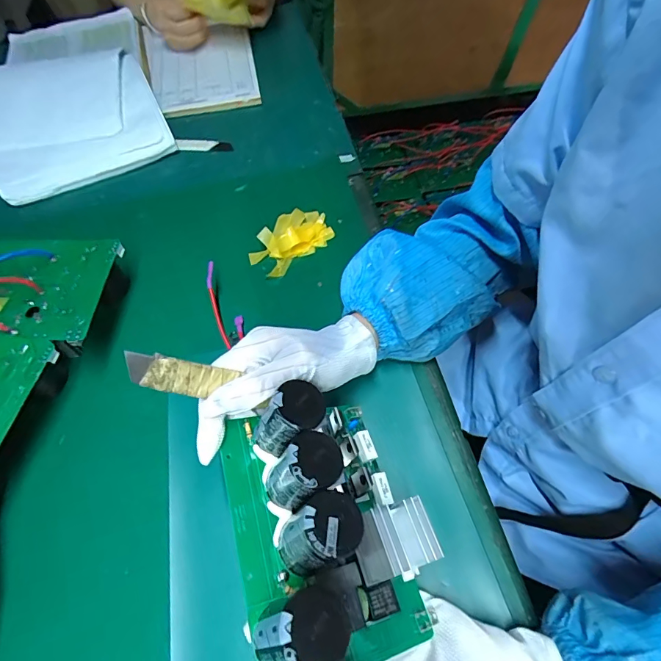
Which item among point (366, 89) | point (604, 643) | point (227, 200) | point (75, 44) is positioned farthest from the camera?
point (366, 89)

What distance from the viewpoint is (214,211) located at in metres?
0.512

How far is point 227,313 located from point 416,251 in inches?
8.09

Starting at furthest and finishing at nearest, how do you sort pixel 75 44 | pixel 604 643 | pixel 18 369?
pixel 75 44
pixel 18 369
pixel 604 643

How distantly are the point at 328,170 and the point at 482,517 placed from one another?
0.420 meters

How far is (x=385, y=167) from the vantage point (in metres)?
0.989

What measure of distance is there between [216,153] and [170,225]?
0.123 metres

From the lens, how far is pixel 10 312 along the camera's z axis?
35.6 cm

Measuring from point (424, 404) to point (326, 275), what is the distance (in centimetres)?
18.0

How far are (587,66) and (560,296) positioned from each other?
0.137m

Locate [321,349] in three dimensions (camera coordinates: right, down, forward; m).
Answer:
(-0.006, 0.014, 0.291)

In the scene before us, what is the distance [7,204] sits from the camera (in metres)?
0.500

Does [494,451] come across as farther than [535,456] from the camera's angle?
Yes

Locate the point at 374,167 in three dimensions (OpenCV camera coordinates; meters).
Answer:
(0.107, -0.390, 0.991)

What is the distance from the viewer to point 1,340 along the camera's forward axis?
33.9 centimetres

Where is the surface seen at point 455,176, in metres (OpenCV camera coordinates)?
(0.294, -0.362, 0.971)

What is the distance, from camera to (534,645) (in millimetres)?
237

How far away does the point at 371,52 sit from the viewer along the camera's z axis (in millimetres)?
825

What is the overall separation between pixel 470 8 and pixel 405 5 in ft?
0.465

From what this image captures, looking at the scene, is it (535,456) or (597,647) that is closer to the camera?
(597,647)

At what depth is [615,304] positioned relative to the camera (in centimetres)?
23.0

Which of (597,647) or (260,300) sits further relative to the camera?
(260,300)

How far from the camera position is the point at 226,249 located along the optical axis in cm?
53.3
